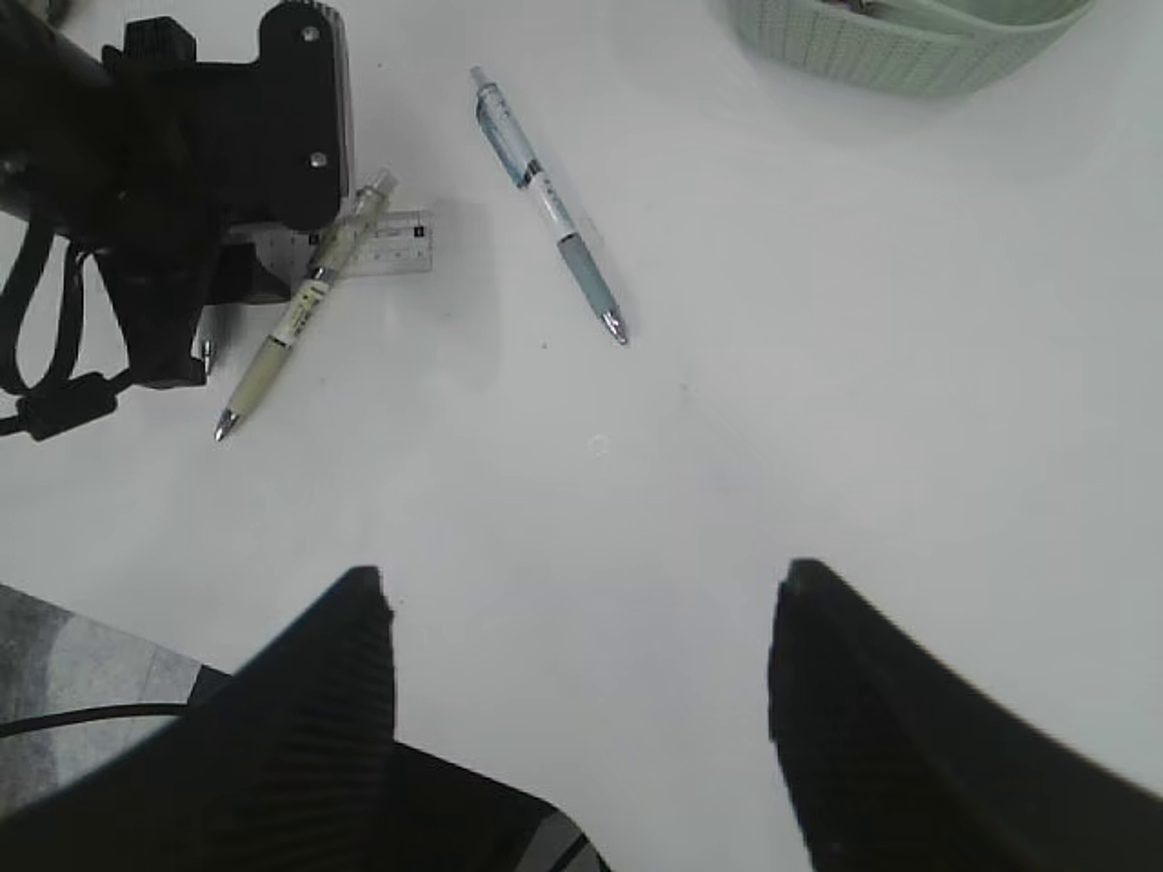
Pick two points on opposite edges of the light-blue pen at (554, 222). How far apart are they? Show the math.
Physical span: about 15.2 cm
Edges: (470, 73), (623, 344)
Apparent span = sqrt((623 - 470)^2 + (344 - 73)^2) = 311 px
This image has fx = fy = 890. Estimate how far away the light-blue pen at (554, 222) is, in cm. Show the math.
Distance from the camera = focal length * physical span / apparent span = 890 * 15.2 / 311 = 43.5 cm
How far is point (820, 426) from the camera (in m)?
0.399
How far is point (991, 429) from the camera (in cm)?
39.1
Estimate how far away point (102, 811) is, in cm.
6.7
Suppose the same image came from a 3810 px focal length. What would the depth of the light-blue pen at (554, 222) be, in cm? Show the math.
Distance from the camera = focal length * physical span / apparent span = 3810 * 15.2 / 311 = 186.2 cm
